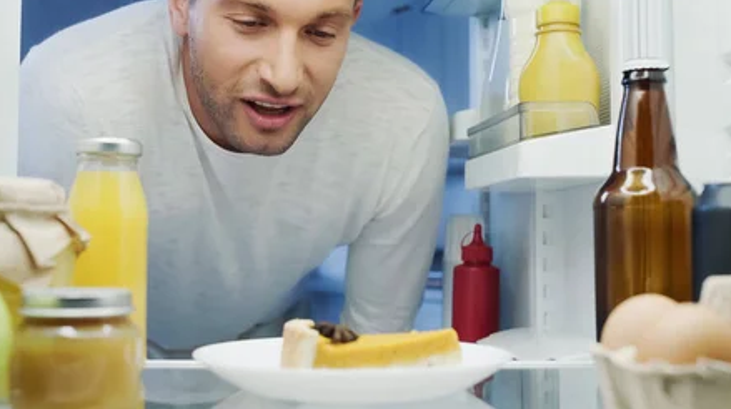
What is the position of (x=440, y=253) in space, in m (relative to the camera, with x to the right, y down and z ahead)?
(0.16, 0.11, 2.07)

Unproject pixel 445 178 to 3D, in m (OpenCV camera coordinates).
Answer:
(0.16, -0.05, 1.82)

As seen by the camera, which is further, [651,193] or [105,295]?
[651,193]

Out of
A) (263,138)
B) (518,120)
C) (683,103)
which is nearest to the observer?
(683,103)

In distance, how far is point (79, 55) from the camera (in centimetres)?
156

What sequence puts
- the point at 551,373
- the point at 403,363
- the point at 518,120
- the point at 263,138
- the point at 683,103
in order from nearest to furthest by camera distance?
the point at 403,363 → the point at 551,373 → the point at 683,103 → the point at 518,120 → the point at 263,138

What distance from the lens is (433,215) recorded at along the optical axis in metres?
1.73

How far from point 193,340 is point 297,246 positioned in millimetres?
355

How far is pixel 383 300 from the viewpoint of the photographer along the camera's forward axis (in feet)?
5.77

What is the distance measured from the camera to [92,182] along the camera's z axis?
768 millimetres

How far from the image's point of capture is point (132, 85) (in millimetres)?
1546

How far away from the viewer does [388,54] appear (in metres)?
1.75

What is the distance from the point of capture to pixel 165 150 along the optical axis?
158 centimetres

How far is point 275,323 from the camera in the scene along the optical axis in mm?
1955

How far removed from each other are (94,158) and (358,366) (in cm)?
29

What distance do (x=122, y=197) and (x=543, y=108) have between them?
21.0 inches

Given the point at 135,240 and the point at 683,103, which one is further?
the point at 683,103

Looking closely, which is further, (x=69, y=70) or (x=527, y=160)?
(x=69, y=70)

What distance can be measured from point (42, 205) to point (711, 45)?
2.18 ft

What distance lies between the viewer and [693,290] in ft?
2.49

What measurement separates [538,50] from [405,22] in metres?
0.92

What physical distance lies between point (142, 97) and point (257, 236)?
0.32m

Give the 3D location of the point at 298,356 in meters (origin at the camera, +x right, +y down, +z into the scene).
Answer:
(-0.05, 0.10, 0.65)
